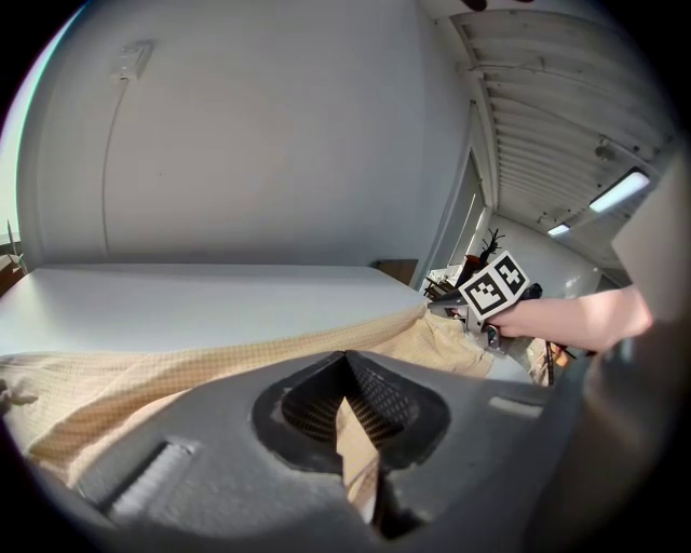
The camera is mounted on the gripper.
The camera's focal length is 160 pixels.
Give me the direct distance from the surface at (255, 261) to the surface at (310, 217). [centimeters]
approximately 23.7 cm
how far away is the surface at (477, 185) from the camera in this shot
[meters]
approximately 2.422 m
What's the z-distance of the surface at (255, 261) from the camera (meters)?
approximately 0.482 m
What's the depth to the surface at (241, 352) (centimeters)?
approximately 16.6 cm
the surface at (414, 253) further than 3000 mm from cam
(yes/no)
no
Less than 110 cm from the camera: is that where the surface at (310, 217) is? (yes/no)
yes
